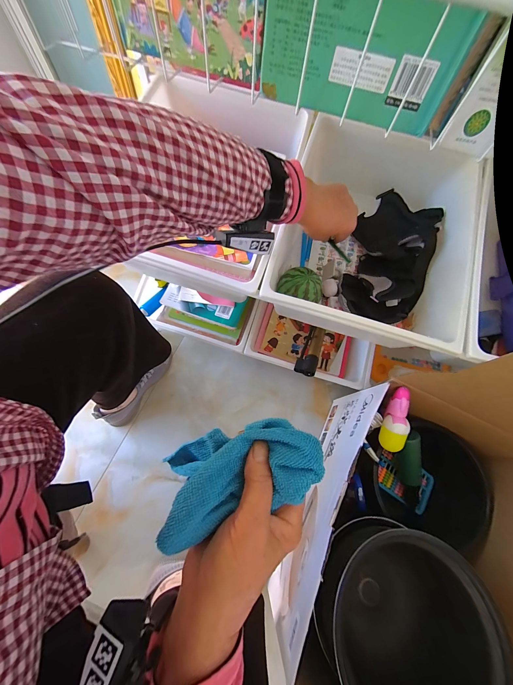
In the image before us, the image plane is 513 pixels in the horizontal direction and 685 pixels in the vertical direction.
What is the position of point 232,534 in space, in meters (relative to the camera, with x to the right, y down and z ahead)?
(-0.015, 0.123, 0.160)

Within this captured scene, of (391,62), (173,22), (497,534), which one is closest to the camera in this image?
(391,62)

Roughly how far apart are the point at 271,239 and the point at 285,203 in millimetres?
48

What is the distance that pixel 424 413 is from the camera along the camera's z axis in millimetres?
507

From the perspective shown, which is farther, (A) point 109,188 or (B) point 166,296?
(B) point 166,296

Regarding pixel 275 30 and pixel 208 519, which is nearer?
pixel 208 519

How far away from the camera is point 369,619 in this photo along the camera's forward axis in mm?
431

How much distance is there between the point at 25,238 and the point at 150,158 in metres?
0.094

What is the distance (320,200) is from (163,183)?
0.708 ft

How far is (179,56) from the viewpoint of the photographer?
27.8 centimetres

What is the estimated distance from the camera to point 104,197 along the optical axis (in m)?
0.152

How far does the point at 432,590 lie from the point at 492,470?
24.9 centimetres

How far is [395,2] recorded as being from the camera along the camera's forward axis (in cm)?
19.4

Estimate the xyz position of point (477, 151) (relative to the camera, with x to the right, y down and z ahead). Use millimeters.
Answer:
(223, -192, 251)

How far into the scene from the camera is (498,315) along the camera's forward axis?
1.413 ft

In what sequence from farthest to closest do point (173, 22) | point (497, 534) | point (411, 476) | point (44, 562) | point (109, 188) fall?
point (411, 476), point (497, 534), point (173, 22), point (44, 562), point (109, 188)

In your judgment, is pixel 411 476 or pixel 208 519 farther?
pixel 411 476

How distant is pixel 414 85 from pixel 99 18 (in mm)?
587

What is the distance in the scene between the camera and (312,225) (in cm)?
33.8

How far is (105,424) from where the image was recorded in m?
0.628

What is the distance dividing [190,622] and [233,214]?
0.321 meters

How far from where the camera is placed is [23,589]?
17.3 cm

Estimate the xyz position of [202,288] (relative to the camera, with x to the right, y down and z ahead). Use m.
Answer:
(-0.095, -0.094, 0.437)
